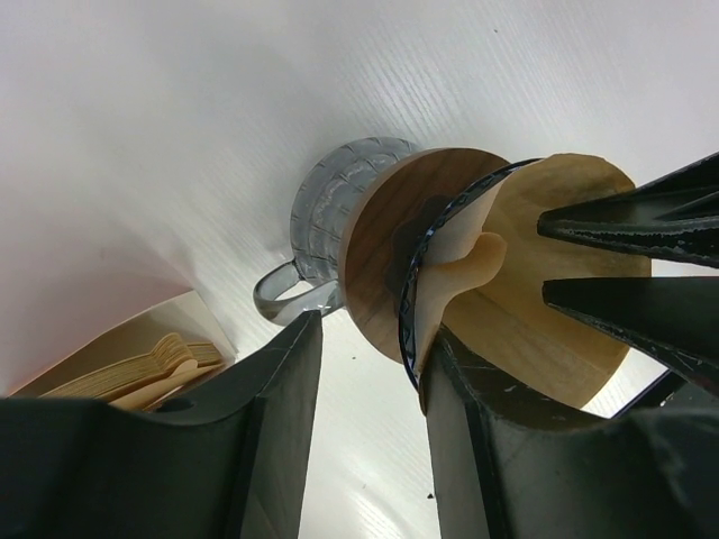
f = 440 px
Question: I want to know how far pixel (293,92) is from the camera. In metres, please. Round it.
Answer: 0.25

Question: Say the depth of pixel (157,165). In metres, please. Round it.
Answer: 0.24

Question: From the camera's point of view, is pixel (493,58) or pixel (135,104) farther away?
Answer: pixel (493,58)

